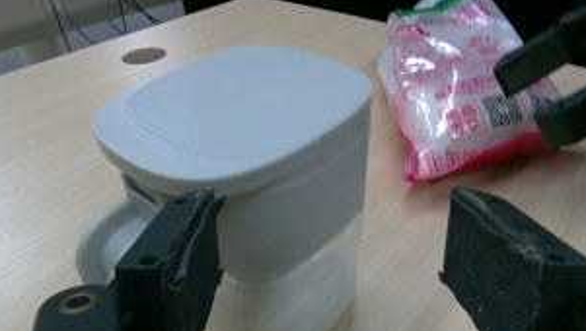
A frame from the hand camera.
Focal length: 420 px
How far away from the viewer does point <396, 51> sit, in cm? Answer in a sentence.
Point <396, 51> has a depth from the camera of 34.1 centimetres.
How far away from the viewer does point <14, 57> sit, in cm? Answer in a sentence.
Point <14, 57> has a depth from the camera of 146.0 centimetres.
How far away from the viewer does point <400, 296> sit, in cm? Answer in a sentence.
Point <400, 296> has a depth from the camera of 21.3 centimetres.
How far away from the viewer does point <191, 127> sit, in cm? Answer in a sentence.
Point <191, 127> has a depth from the camera of 13.1 centimetres.
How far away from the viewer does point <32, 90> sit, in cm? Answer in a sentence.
Point <32, 90> has a depth from the camera of 42.8 centimetres.
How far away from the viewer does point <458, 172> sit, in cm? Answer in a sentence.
Point <458, 172> has a depth from the camera of 28.3 centimetres.
